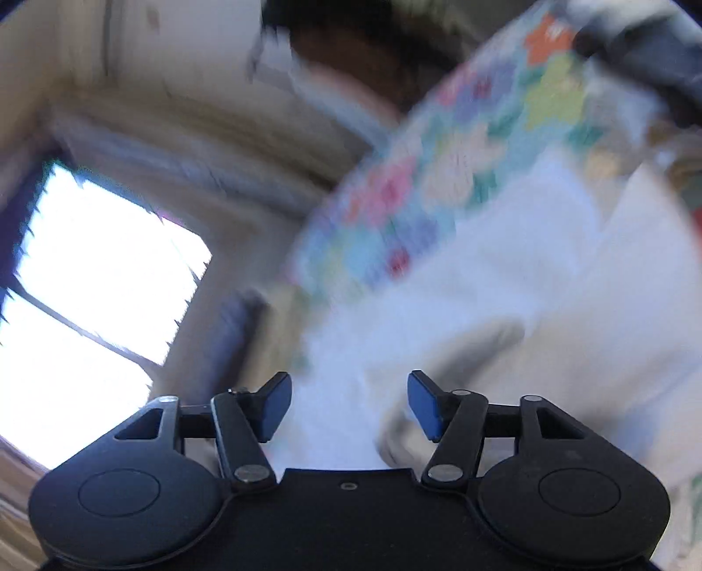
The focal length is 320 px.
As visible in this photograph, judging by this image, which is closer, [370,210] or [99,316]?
[370,210]

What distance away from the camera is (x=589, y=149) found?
0.204 m

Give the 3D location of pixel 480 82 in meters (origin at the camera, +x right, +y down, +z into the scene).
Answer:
(0.241, -0.404, 0.459)

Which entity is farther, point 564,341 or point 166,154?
point 166,154

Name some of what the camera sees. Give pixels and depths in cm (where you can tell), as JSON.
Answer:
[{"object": "bright window", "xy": [88, 286]}, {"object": "white garment", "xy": [483, 308], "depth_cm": 26.1}]

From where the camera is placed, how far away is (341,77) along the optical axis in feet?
2.819

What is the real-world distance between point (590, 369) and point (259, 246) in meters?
1.579

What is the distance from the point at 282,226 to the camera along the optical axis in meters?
1.673

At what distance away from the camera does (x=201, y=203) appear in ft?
4.867

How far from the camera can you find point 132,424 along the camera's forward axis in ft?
0.228

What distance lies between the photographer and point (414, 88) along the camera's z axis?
0.839 m

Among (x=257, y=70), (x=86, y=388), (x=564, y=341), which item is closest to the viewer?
(x=564, y=341)

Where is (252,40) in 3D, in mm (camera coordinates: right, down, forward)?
(-411, -1143, 1029)

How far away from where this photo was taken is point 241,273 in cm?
150.3

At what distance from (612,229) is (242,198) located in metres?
1.645

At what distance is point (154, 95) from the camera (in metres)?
1.202

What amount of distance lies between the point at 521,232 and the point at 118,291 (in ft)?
5.574

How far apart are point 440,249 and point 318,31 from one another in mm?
868
